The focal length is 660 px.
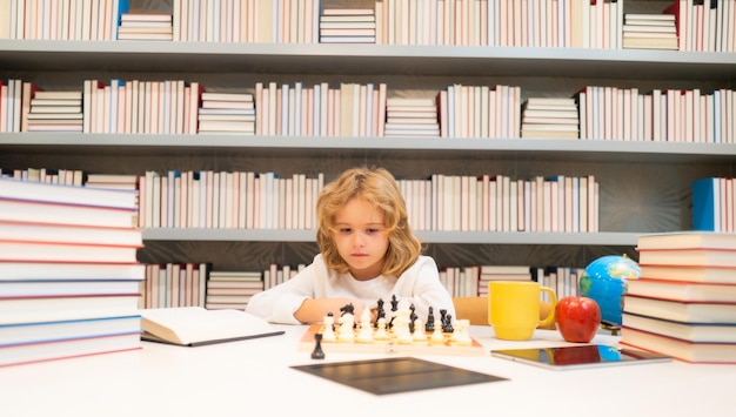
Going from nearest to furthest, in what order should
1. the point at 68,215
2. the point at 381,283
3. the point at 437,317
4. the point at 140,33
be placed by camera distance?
the point at 68,215
the point at 437,317
the point at 381,283
the point at 140,33

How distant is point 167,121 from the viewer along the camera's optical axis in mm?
2811

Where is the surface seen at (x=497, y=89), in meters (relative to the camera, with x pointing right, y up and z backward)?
(0.56, 0.51, -2.84)

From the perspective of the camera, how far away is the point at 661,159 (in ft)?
10.0

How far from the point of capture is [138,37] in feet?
9.19

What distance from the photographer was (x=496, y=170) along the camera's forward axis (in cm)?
312

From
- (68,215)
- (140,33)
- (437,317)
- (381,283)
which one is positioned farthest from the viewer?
(140,33)

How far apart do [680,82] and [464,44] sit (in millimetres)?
1153

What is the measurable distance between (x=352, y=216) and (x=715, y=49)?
2.00m

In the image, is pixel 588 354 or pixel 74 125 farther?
pixel 74 125

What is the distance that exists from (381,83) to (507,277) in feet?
3.42

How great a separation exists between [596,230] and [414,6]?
1.25 metres

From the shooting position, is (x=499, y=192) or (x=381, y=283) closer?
(x=381, y=283)

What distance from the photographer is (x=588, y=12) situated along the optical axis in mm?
2857

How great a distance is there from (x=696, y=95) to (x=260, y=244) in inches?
81.1

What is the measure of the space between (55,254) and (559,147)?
2248 mm

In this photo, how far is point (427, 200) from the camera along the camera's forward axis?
2.84 meters

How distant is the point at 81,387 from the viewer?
0.73m

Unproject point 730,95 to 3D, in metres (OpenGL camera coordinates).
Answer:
(1.59, 0.49, -2.88)

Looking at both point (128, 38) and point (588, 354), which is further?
point (128, 38)

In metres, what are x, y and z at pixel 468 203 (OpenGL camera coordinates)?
(0.43, 0.02, -2.84)

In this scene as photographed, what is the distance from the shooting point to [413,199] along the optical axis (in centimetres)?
283

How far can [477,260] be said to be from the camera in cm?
310
